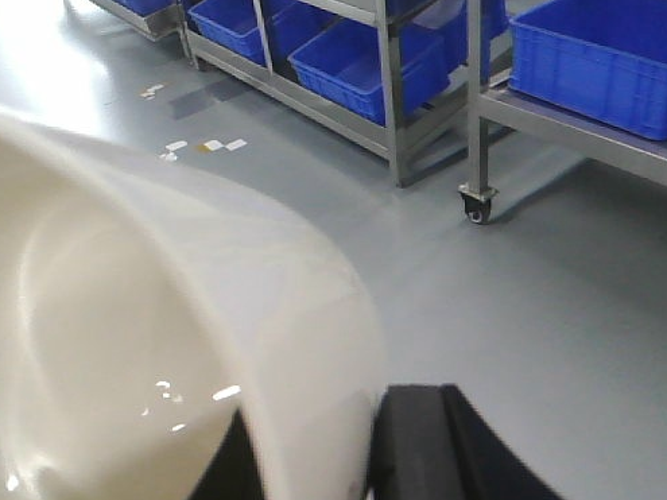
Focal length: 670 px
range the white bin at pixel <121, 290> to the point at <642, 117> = 1.35 m.
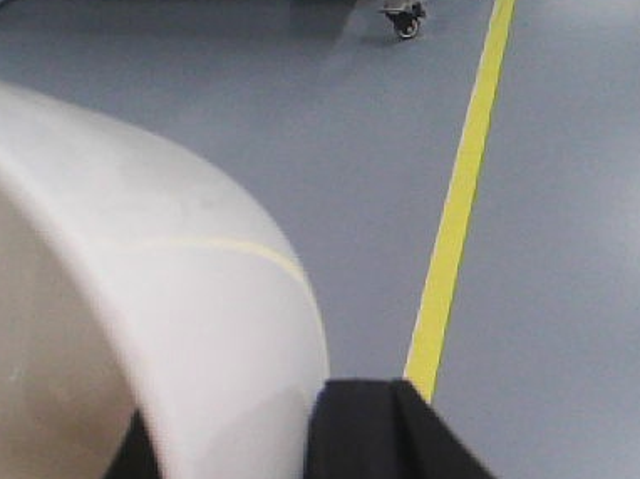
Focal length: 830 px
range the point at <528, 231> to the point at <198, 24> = 1.27 m.
